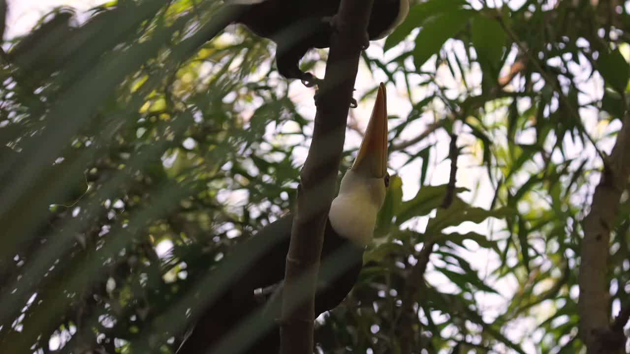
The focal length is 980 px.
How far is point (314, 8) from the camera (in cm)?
155.4
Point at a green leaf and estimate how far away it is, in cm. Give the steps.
Pixel: (462, 215)
Endpoints: (428, 221), (512, 209)
Apparent size = √((512 − 428)² + (221 − 209)²) = 85 px
Physical size ≈ 14.0 cm
Distance from the camera = focal length × physical size / apparent size = 980 × 14.0 / 85 = 161.4 cm
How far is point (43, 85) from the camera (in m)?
0.778
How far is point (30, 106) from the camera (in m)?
0.789
